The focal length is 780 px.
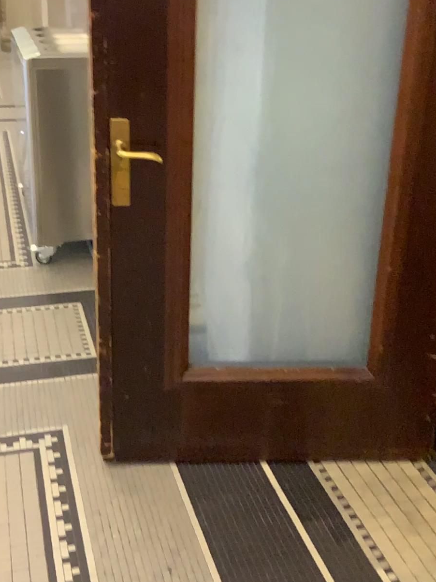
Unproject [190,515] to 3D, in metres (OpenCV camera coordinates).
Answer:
(-0.08, 0.63, 2.24)

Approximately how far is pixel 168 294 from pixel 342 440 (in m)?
0.74

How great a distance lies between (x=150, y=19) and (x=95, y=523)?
4.48 feet

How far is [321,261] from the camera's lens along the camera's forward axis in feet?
8.00

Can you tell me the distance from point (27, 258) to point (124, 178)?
1954 mm

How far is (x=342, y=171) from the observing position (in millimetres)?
2315

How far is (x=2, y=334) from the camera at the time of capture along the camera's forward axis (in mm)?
3169

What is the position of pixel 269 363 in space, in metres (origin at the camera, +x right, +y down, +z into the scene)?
(0.17, 0.24, 2.58)

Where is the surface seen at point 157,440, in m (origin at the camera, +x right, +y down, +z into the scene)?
(-0.18, 0.45, 2.40)

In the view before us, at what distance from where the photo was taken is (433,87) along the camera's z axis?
200cm

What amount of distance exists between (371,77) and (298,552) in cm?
132

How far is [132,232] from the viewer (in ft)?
6.87

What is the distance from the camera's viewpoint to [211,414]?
2.39m

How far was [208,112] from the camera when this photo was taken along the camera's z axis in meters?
2.58

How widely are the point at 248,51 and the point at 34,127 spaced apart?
1527mm

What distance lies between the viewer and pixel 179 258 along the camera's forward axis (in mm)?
2136

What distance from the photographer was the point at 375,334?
7.53 feet
